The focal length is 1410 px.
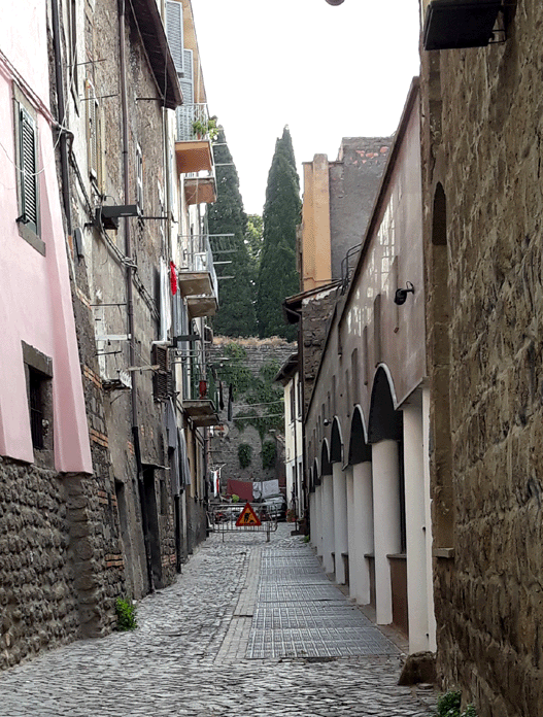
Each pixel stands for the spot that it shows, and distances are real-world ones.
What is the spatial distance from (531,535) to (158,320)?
81.2ft

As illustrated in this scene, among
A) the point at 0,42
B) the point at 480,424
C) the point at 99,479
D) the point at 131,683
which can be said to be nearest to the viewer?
the point at 480,424

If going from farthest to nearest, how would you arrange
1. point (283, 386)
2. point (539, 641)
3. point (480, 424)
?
point (283, 386) > point (480, 424) > point (539, 641)

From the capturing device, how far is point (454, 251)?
26.5 feet

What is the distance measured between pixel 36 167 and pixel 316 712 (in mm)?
9056

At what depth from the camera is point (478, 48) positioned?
6645 mm

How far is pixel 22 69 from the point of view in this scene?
16.3 meters

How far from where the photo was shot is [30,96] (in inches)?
655

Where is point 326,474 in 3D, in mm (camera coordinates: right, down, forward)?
(1122, 2396, 29449)

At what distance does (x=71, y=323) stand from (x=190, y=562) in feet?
59.5

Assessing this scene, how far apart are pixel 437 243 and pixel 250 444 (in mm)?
64751

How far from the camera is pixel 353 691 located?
419 inches

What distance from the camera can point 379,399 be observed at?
51.1 feet

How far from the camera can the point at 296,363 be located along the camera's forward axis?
5477 centimetres

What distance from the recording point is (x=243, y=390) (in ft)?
237

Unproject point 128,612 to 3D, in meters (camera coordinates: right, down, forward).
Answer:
(-1.80, 3.18, 17.69)

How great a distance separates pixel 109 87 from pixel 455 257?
16207 mm

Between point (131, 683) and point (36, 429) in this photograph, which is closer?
point (131, 683)

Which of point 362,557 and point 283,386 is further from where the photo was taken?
point 283,386

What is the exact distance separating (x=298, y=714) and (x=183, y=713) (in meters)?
0.79

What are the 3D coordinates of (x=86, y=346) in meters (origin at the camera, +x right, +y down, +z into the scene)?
(-2.49, -0.16, 18.81)

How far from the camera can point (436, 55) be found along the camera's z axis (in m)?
9.00

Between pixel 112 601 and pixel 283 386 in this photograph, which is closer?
pixel 112 601
